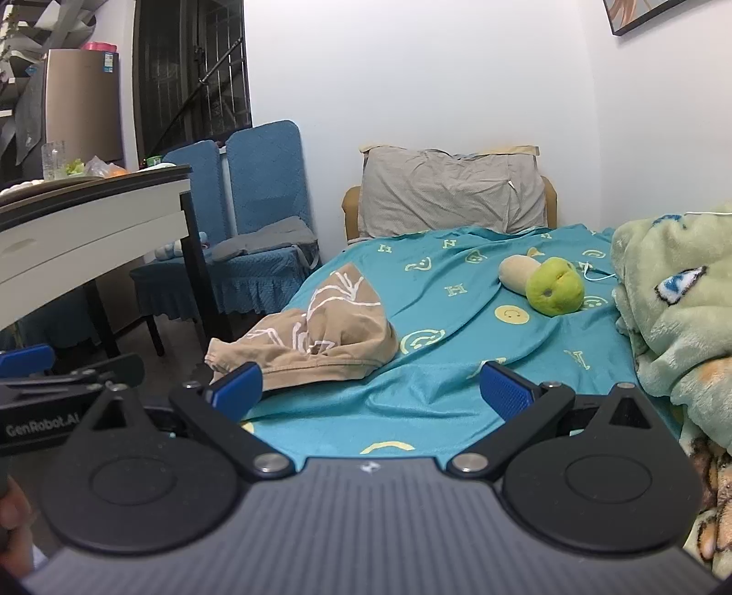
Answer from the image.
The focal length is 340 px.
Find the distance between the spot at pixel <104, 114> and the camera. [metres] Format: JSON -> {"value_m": 1.47}
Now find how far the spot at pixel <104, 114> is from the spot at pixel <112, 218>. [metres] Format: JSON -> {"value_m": 1.73}
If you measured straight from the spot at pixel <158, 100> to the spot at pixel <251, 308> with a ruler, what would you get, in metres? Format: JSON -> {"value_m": 1.64}
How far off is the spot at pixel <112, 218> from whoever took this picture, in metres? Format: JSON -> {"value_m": 0.60}
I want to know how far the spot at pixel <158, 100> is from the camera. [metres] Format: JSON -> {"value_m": 1.65}
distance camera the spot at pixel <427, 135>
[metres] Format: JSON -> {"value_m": 1.32}
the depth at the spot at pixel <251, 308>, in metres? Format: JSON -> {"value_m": 1.26}
